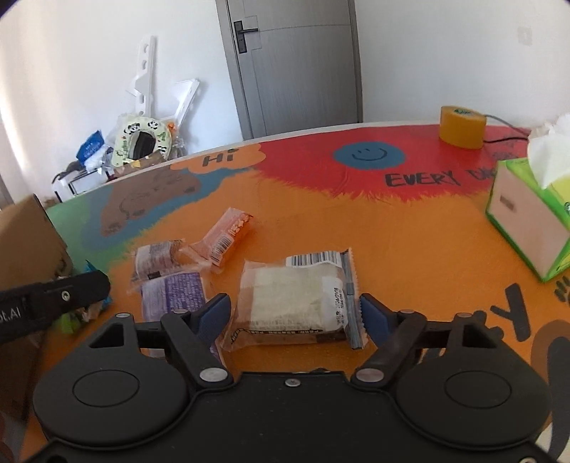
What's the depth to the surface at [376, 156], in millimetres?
Around 321 millimetres.
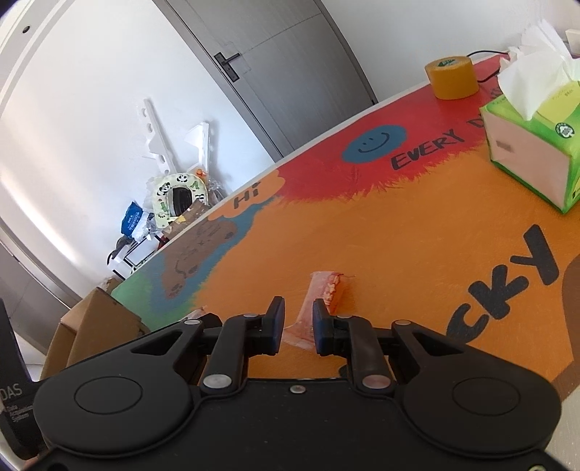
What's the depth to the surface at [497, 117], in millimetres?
Around 150 millimetres.
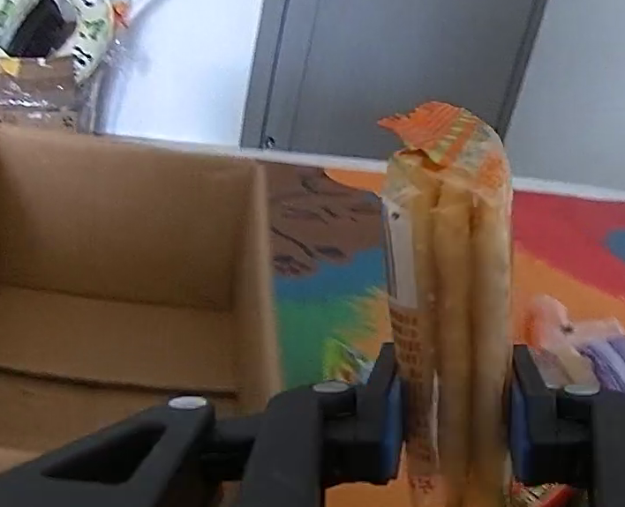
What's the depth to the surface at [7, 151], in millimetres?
Around 319 millimetres.
